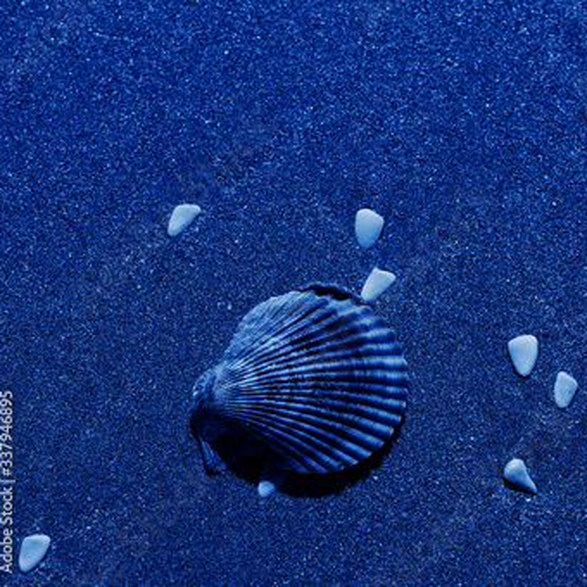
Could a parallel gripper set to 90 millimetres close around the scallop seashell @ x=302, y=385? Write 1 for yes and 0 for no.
1
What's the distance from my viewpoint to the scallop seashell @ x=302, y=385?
231 millimetres
